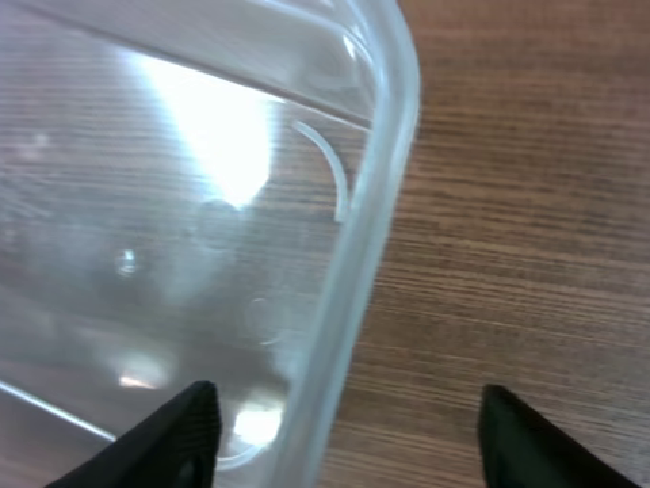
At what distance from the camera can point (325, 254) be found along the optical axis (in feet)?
0.53

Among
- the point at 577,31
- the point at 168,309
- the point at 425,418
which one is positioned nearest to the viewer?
the point at 577,31

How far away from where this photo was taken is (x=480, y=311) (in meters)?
0.15

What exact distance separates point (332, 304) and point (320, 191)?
0.04 meters

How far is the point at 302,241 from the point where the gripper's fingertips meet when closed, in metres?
0.08

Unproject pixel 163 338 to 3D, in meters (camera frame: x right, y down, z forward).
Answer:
(-0.066, 0.039, 0.184)

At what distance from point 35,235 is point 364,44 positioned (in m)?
0.16

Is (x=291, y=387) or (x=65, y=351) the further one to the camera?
(x=65, y=351)

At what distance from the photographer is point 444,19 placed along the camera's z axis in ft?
0.46

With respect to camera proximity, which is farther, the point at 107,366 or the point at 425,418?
the point at 107,366

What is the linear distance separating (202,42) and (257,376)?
12.8cm

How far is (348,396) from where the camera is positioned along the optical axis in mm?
167

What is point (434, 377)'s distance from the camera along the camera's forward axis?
6.24 inches

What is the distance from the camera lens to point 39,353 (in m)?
0.20

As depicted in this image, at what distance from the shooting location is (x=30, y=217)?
0.19 metres

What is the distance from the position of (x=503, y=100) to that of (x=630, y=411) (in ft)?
0.37

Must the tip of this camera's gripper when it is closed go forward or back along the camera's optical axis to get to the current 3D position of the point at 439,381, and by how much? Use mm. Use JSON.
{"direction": "forward", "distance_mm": 63}

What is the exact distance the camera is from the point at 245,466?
183 millimetres

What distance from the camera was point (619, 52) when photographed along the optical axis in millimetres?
130

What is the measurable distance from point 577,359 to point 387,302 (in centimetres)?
6.8

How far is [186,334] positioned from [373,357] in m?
0.08

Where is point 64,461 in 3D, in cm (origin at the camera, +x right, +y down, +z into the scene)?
(-11.9, 9.9, 20.6)

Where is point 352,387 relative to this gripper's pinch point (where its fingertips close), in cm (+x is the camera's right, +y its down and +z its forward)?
(0.6, 2.0, 7.2)

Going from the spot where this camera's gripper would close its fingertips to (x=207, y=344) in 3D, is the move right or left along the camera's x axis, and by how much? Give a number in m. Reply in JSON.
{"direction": "left", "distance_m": 0.052}

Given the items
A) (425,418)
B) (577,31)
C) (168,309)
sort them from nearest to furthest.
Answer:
(577,31) → (425,418) → (168,309)

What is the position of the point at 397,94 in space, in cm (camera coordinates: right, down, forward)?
(2.5, -5.1, 14.9)

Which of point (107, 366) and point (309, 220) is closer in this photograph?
point (309, 220)
